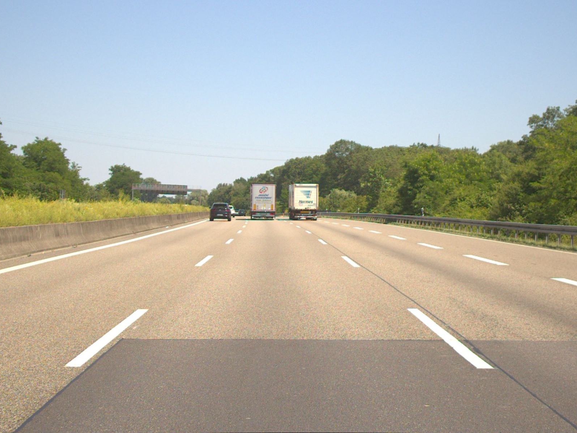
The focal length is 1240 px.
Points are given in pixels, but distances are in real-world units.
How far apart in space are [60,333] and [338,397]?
209 inches

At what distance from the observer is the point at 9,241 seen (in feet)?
106

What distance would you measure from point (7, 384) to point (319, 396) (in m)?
2.56

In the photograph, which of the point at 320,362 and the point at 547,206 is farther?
the point at 547,206

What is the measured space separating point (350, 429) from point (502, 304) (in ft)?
35.0

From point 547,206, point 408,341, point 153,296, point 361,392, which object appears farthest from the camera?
point 547,206

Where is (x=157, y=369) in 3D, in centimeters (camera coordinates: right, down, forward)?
(-118, 137, 1119)

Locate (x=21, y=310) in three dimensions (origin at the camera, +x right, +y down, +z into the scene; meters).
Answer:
(-3.65, 1.27, 16.91)

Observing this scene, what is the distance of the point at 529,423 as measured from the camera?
854cm

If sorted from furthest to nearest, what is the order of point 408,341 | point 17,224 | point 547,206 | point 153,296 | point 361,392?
point 547,206 > point 17,224 > point 153,296 > point 408,341 > point 361,392

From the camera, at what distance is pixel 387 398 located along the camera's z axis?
9.57 meters

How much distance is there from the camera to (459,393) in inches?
391

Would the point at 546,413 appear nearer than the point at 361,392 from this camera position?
Yes

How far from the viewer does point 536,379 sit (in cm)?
1072

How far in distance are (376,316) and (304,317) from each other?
1.12 metres

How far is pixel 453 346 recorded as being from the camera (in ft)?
43.0

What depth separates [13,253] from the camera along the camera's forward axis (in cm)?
3196

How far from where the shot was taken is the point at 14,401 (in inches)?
366

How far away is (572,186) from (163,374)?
4668 centimetres

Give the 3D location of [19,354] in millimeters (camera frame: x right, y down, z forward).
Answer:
(-2657, 1351, 12243)

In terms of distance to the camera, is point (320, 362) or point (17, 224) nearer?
point (320, 362)

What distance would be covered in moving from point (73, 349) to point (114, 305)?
5345 mm

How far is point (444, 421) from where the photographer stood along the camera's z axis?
8.72m
